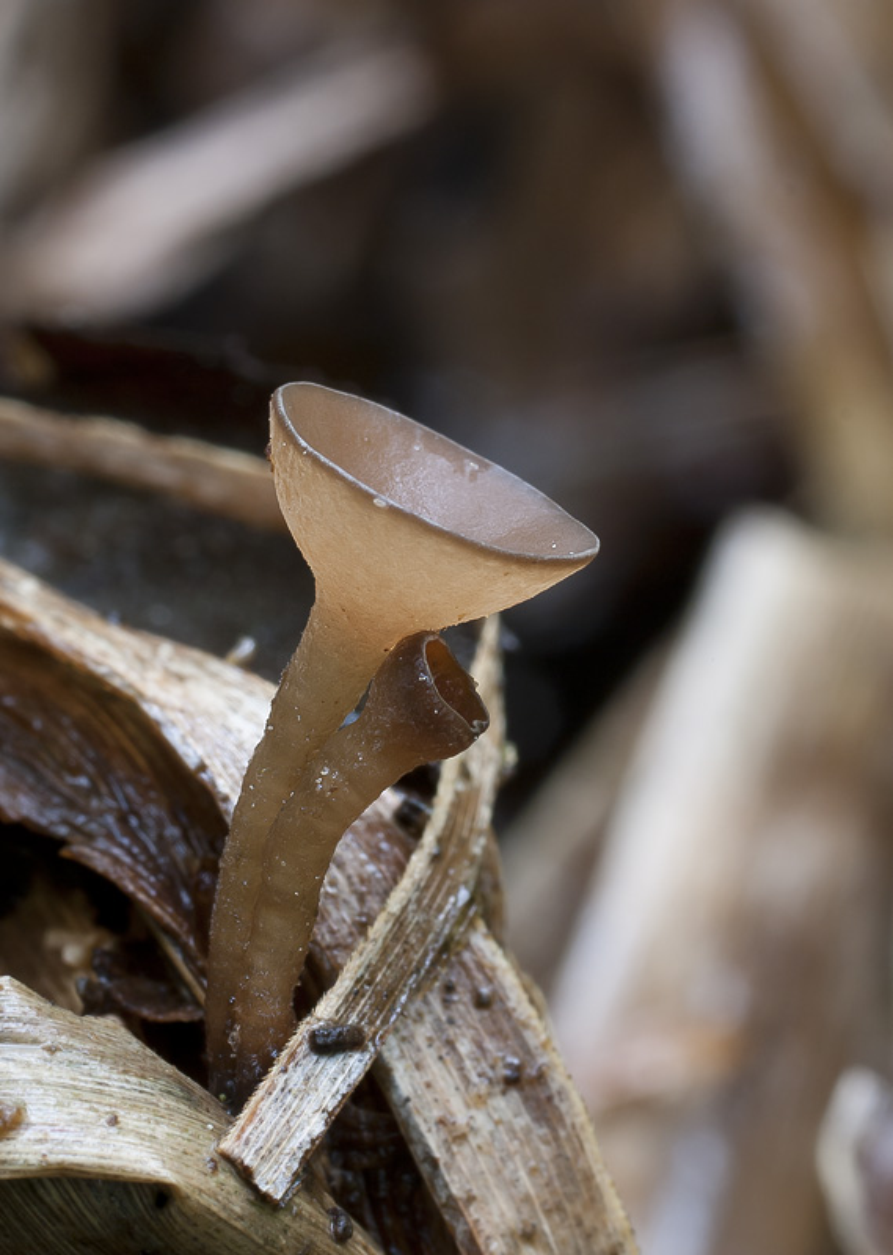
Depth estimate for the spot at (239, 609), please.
approx. 2.4 inches
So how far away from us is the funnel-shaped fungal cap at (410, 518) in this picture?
approx. 1.6 inches
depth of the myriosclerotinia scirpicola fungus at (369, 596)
approx. 1.7 inches
